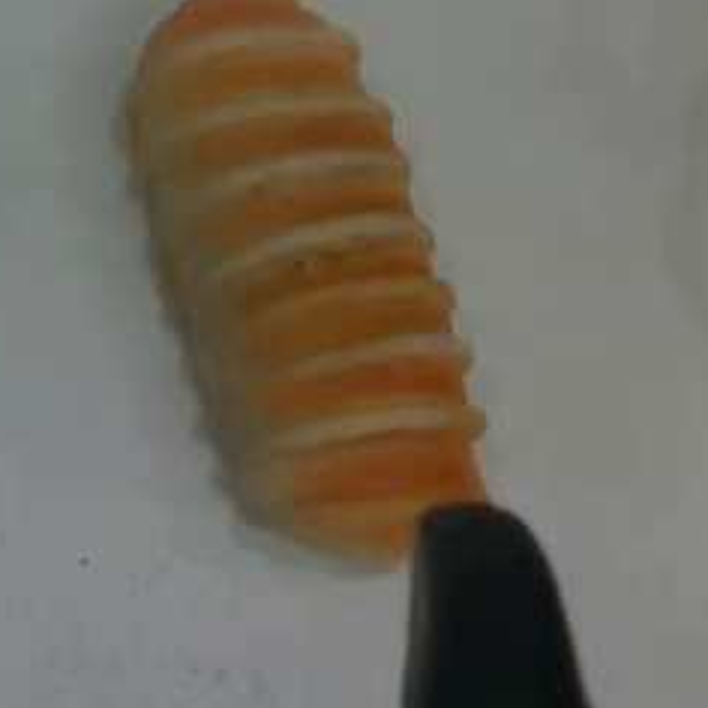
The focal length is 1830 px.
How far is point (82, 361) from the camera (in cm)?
40.6
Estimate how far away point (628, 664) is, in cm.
39.2
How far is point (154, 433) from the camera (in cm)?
40.0
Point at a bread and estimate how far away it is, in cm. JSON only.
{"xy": [292, 241], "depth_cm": 38.0}
